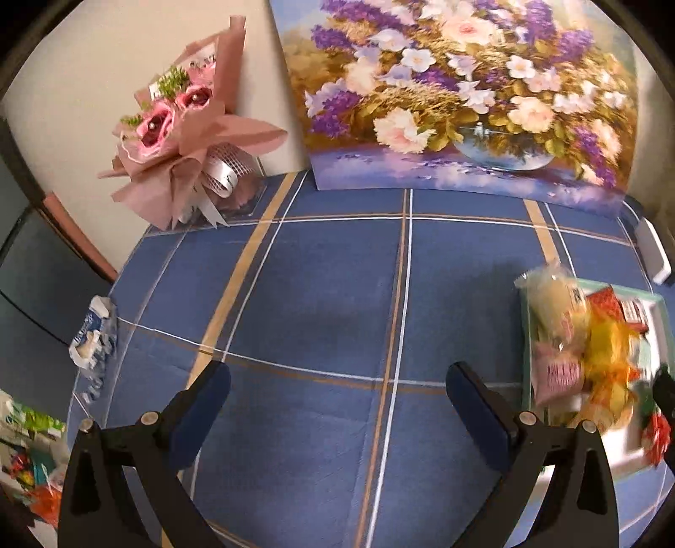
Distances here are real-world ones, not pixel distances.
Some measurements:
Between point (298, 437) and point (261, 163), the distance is 0.505 m.
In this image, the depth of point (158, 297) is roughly 0.385 m.
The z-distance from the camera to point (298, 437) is 0.223 m.
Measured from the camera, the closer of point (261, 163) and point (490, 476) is point (490, 476).
